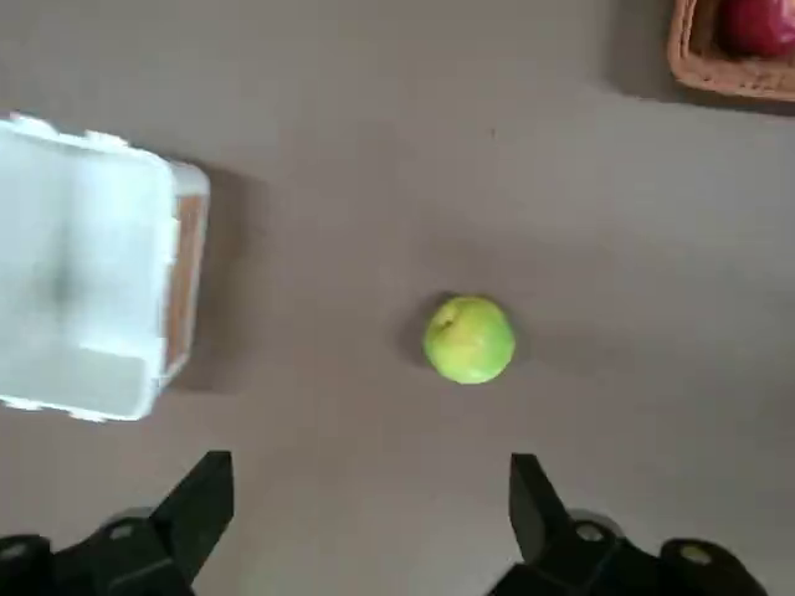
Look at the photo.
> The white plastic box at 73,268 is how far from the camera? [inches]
roughly 17.9 inches
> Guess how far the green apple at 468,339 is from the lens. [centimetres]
roughly 42.9 centimetres
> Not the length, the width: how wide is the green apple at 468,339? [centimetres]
roughly 8.3 centimetres
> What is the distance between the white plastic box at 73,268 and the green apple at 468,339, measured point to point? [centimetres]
roughly 37.8 centimetres
